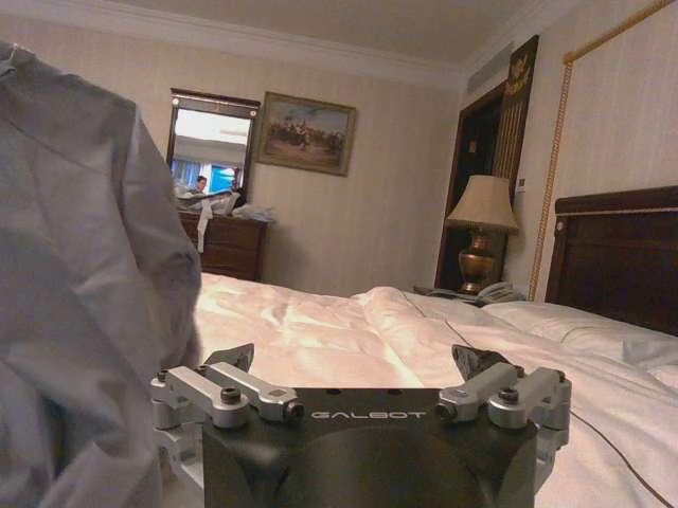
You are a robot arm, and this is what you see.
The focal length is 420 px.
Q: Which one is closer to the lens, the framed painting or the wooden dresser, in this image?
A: The wooden dresser
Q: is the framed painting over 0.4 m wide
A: Yes
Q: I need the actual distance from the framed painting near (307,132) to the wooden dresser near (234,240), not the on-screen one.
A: 1.23 m
